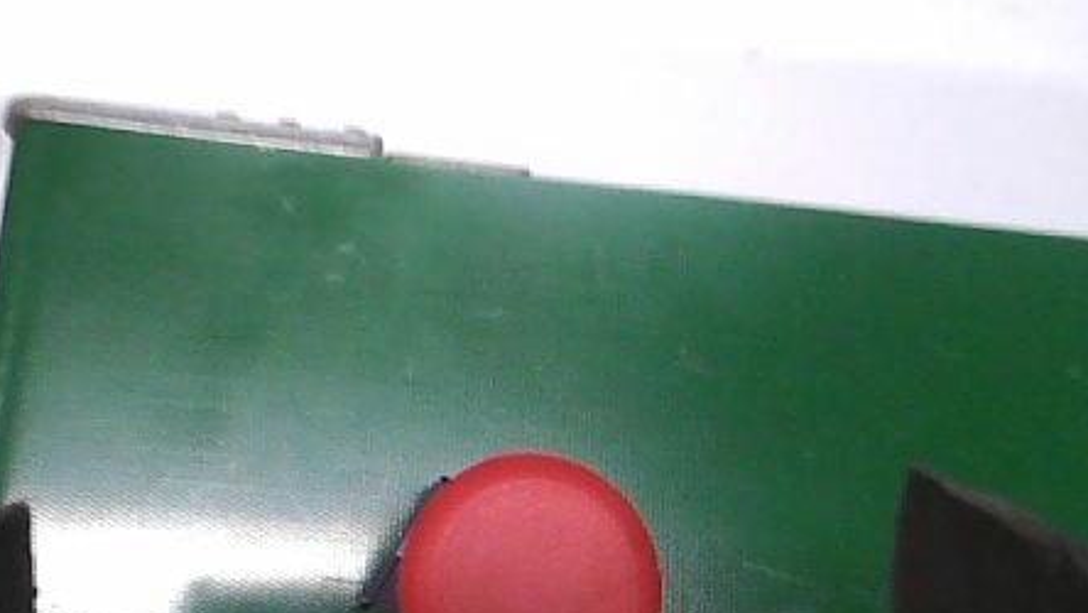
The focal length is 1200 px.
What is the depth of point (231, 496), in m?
0.24
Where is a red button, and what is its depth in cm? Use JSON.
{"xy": [530, 587], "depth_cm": 15.8}
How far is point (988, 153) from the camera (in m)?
0.36
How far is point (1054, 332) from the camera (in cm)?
27.0
